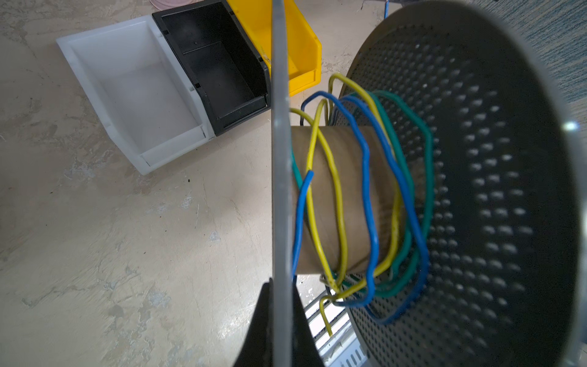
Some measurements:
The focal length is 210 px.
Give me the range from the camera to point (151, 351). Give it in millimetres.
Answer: About 287 mm
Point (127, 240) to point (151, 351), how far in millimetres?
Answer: About 150 mm
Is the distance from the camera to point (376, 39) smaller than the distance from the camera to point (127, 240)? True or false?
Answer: True
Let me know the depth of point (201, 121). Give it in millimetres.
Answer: About 320 mm
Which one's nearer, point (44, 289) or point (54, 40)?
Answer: Point (44, 289)
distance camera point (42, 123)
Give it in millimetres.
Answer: About 307 mm
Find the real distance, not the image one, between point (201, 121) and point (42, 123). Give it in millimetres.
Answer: About 234 mm
